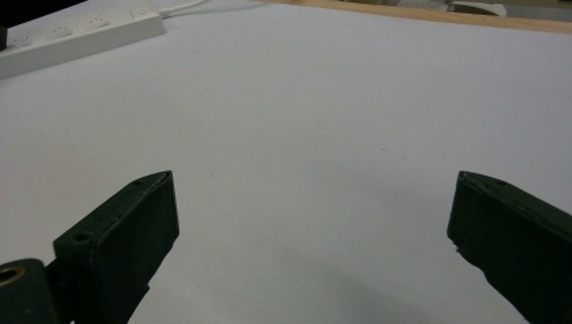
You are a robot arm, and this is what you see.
- Work out how far pixel (193, 66) is from the camera's viewpoint. Give it in cm. Just the number.
= 31.7
- Compute the depth of the power strip seen at (74, 37) in camera coordinates. Give it in cm. Just the number.
= 35.1
- How far off is pixel (176, 285) from whoever took this picture? Give it in cm. Just the number.
= 14.7
- How far from the camera would you say pixel (563, 130) is? Give it in cm. Just the number.
= 19.6
- What's the distance from my viewpoint to pixel (560, 151)? Give it in cm. Just the number.
= 18.4
- Depth-wise, which is further back, pixel (116, 68) or pixel (224, 254)?
= pixel (116, 68)
- distance from camera to pixel (296, 162)? Give it in cm. Just the number.
= 20.0
- Tell me the distance between the power strip seen at (74, 37) and pixel (563, 130). Give it in cm. Just the number.
= 48.5
